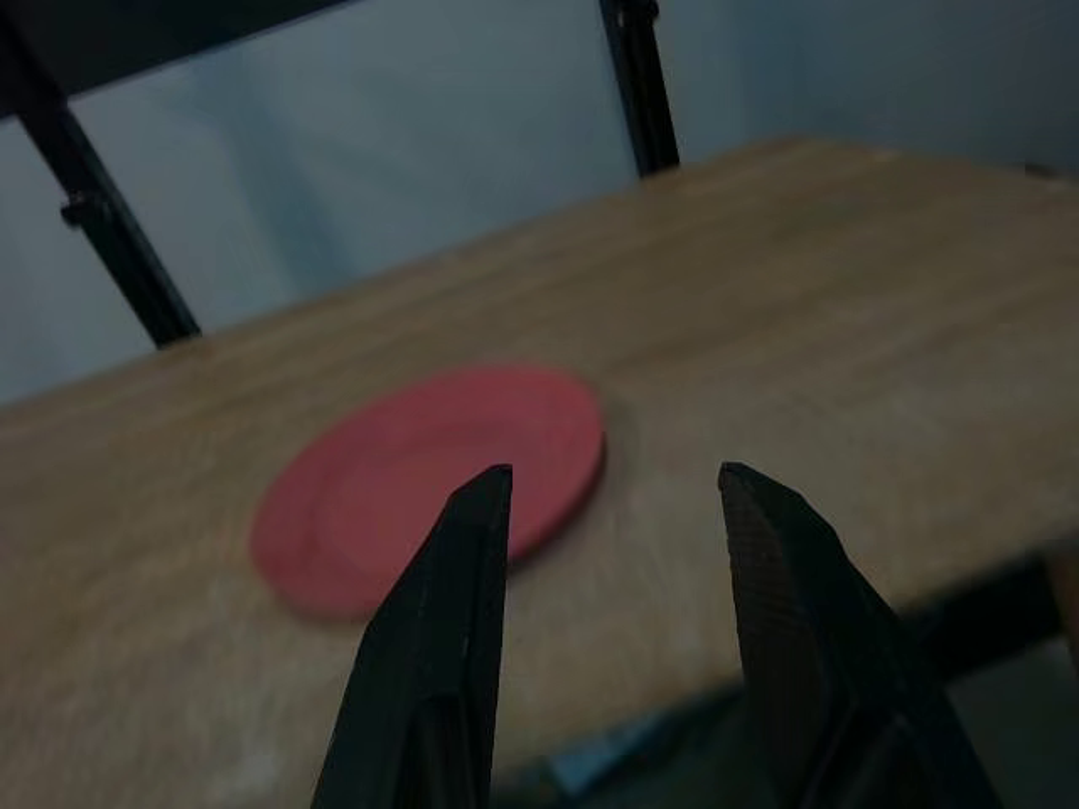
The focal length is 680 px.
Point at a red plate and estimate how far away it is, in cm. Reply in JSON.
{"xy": [346, 514], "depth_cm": 33.5}
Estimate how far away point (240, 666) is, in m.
0.267
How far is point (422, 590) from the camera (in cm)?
7.4
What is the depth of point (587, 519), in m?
0.277
